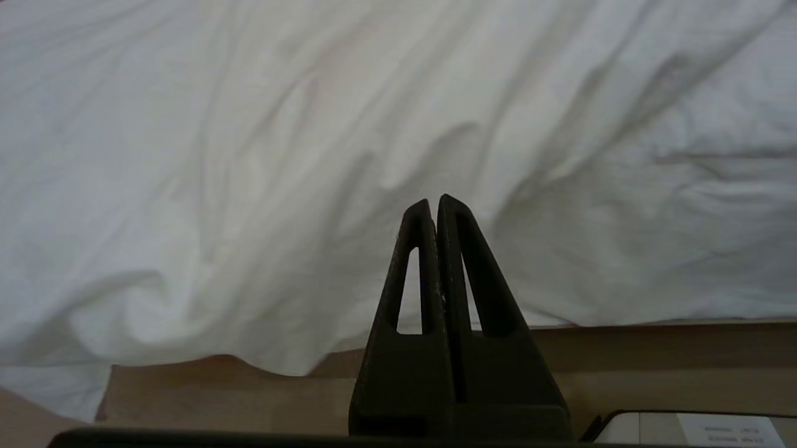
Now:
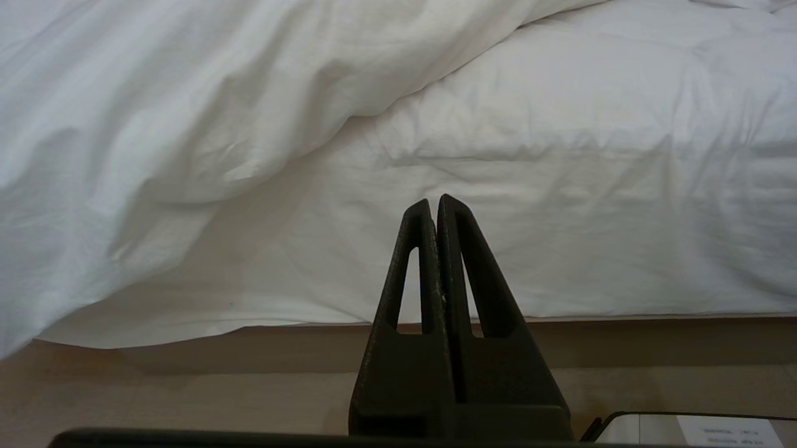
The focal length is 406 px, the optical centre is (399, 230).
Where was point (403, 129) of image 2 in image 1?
[675, 126]
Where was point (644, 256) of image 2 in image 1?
out of view
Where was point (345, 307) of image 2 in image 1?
[549, 310]
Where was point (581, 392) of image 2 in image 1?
[717, 394]
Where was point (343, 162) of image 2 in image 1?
[611, 160]
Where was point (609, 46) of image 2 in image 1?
out of view
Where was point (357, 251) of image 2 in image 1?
[591, 252]
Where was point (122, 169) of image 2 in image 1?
[507, 167]
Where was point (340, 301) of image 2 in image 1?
[545, 303]
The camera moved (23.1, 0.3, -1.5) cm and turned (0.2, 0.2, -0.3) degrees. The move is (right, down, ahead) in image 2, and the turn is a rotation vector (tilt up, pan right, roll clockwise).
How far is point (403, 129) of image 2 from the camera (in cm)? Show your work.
Same point in image 1: (675, 126)
Lens distortion: small
Without the rotation = (675, 126) rotated by (-0.2, -0.2, 0.3) degrees = (673, 129)
Parallax in x = 673 - 403 = 270 px
Pixels from centre = 673 - 399 = 274 px
Depth = (focal length * move right - pixels from centre * move ahead) / parallax = (406 * 23.1 - 274 * (-1.5)) / 270 = (9378.6 - (-411)) / 270 = 9789.6 / 270 = 36.3 cm
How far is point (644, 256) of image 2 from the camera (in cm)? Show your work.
Same point in image 1: out of view, so can't triangulate
Depth by eye ~ 41.8 cm
